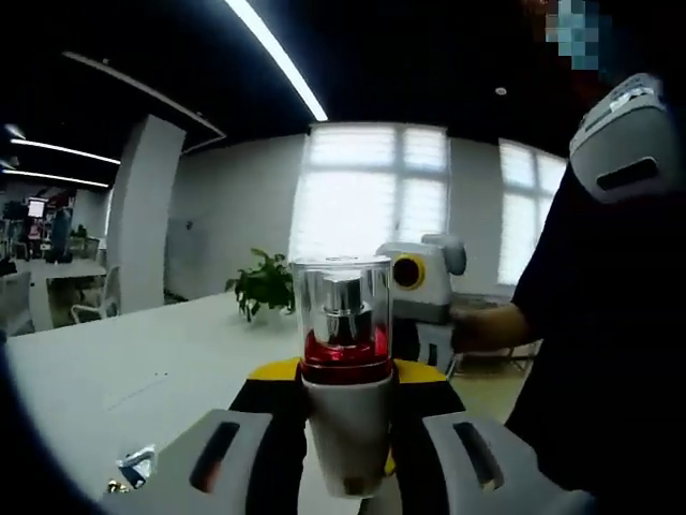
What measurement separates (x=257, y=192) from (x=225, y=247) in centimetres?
86.7

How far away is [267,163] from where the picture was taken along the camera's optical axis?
272.7 cm

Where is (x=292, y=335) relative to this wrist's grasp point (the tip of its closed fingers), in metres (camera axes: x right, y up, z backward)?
(-0.248, -0.295, -0.836)

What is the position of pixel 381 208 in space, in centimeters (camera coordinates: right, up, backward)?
(37.2, 55.6, -251.1)

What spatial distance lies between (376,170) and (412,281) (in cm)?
257.1

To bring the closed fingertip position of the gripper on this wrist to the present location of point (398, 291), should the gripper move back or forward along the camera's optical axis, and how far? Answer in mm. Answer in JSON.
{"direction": "forward", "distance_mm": 61}

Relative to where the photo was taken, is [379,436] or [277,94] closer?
[379,436]

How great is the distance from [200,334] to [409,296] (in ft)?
3.061

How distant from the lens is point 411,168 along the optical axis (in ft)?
8.010

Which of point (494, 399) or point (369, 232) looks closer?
point (494, 399)

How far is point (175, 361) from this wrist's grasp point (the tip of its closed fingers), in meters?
0.746

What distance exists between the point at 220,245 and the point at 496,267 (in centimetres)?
356.4

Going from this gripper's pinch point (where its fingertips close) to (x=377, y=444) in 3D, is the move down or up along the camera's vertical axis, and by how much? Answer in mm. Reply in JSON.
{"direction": "down", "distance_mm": 36}

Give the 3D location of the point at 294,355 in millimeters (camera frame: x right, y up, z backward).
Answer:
(-199, -361, -773)

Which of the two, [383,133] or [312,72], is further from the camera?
[383,133]

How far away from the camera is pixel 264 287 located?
95.8cm

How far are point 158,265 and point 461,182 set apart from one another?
3.969 meters

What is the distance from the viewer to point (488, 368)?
78.84 inches

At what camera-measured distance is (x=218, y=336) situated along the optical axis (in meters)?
0.799

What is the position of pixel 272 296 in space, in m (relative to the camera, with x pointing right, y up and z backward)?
(-0.336, -0.172, -0.968)

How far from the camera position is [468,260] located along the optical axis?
230.2 centimetres

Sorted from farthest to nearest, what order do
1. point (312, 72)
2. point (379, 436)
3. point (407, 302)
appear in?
point (312, 72) > point (407, 302) > point (379, 436)

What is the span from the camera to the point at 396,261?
18.2 centimetres

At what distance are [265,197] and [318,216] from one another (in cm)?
78.0

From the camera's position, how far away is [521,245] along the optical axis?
85.49 inches

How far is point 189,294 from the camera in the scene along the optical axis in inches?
114.09

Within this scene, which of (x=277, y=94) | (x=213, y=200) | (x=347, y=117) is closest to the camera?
(x=277, y=94)
